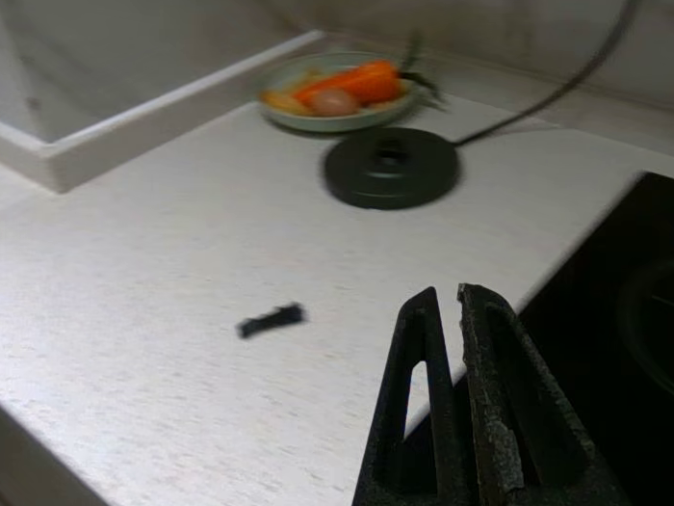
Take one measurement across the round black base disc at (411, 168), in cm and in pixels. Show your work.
True size ≈ 13.7 cm
Edges: (323, 168), (460, 168)
Size in the image = 460 − 323 = 137 px
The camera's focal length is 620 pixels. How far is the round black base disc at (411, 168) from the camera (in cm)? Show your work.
Distance = focal length × true size ÷ size in the image = 620 × 13.7 ÷ 137 = 62.0 cm
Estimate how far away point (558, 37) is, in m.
0.666
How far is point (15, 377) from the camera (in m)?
0.441
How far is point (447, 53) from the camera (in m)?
0.762
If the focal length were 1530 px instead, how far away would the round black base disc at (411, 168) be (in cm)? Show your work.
Distance = focal length × true size ÷ size in the image = 1530 × 13.7 ÷ 137 = 153.0 cm
